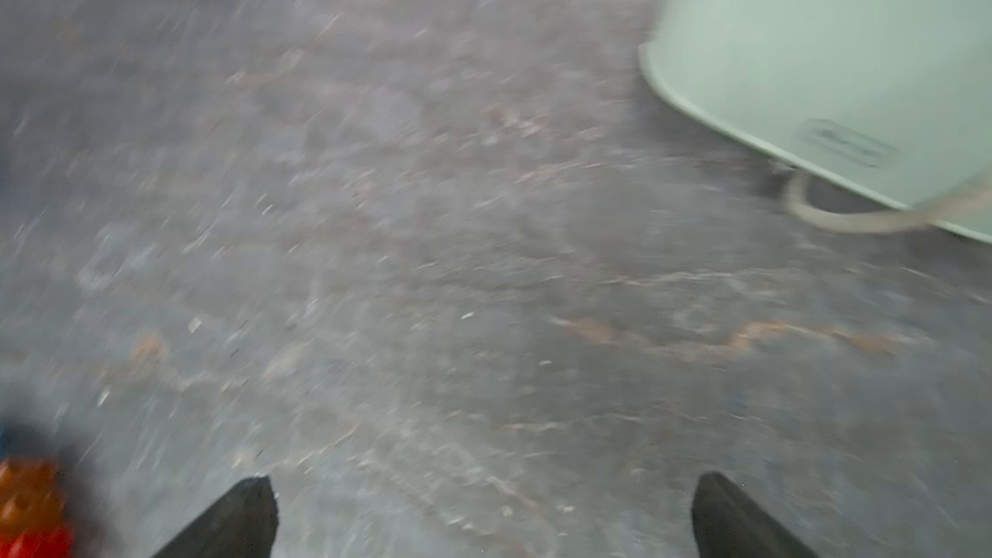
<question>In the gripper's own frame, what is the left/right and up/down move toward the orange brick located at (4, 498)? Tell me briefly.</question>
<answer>21.0 cm left and 9.1 cm down.</answer>
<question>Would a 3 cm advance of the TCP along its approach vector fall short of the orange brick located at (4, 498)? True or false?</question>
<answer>true</answer>
